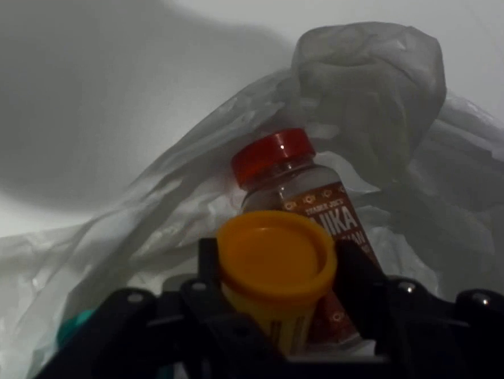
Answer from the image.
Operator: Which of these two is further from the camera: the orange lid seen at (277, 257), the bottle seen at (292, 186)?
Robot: the bottle
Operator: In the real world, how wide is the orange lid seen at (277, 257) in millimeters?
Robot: about 43 mm
